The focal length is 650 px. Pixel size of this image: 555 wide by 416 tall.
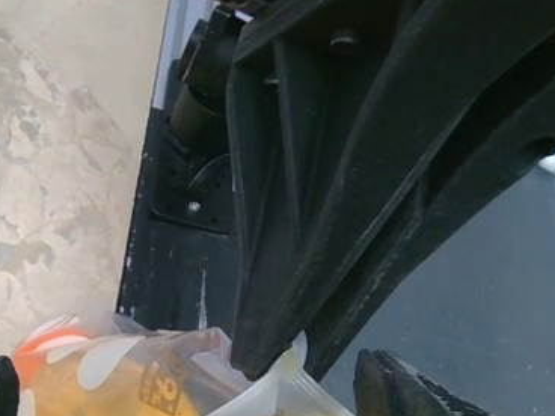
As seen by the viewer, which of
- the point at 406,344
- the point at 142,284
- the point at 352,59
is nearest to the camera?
the point at 352,59

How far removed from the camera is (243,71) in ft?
0.541

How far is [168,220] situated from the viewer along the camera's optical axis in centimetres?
52.7

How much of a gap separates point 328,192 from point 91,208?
0.399 m

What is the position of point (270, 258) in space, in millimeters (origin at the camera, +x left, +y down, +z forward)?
(2, 12, 154)

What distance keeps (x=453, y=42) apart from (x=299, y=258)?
0.056 metres

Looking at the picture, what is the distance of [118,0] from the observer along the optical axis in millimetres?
682

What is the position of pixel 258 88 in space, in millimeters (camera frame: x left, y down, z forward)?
(5, -30, 167)

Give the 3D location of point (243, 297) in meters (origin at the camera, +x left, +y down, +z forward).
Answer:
(0.009, 0.023, 0.161)

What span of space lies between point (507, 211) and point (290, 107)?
2.140 ft

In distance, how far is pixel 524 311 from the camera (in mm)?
656

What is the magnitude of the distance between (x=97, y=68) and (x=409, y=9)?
0.533m

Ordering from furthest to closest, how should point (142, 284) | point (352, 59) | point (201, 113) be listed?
point (201, 113)
point (142, 284)
point (352, 59)

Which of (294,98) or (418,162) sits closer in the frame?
(418,162)

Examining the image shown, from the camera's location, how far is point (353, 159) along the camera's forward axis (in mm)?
124

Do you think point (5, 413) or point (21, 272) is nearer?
point (5, 413)

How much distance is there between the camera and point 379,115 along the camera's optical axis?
4.65 inches

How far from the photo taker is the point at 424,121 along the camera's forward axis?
0.120 metres

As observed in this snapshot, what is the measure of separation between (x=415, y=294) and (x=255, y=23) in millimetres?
476

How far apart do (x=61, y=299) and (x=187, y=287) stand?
97mm

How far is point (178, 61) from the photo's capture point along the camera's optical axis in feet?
2.106

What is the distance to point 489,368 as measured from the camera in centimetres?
58.5
